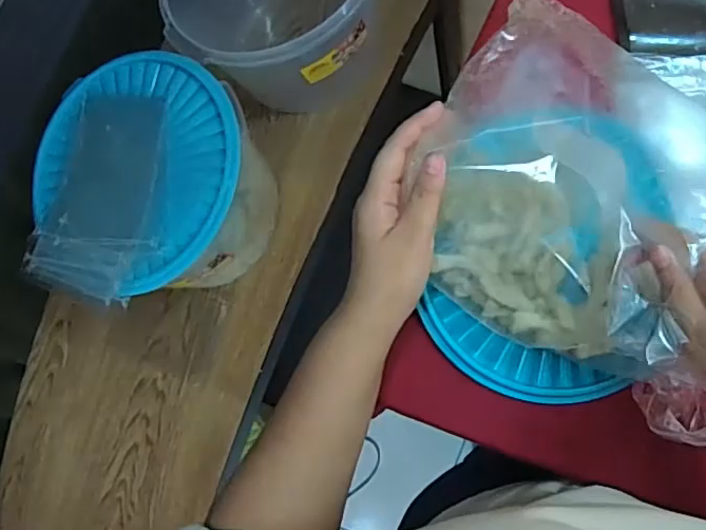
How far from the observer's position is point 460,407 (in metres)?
0.45

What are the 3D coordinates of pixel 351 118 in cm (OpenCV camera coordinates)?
(-0.5, -16.3, 71.4)

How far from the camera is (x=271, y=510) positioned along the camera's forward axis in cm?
38.7

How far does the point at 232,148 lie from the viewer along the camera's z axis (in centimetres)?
52.0

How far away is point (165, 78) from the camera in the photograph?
548 mm

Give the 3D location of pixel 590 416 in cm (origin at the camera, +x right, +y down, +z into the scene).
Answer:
(16.4, 10.7, 42.4)

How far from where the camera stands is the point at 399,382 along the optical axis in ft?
1.50

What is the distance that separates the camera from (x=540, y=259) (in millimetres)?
421

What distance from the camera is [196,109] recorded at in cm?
53.6

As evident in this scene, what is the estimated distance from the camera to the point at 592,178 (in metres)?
0.37

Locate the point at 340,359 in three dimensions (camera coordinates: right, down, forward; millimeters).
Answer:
(-8, 57, 391)

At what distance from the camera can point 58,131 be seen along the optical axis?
55.4 centimetres
